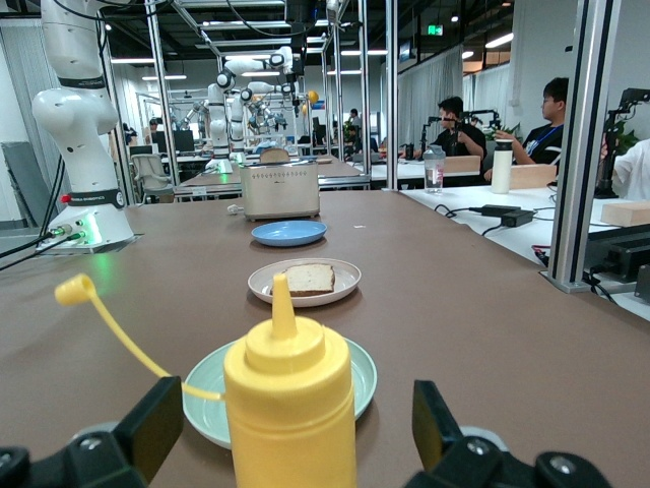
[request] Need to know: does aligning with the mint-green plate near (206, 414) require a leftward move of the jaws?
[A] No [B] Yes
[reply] B
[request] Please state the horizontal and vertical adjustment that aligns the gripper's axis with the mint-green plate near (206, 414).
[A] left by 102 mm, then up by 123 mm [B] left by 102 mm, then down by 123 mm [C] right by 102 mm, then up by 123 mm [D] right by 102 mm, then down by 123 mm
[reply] B
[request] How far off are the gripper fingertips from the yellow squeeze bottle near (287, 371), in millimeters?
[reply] 10 mm
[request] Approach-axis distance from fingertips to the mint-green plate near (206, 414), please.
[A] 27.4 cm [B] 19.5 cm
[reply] B
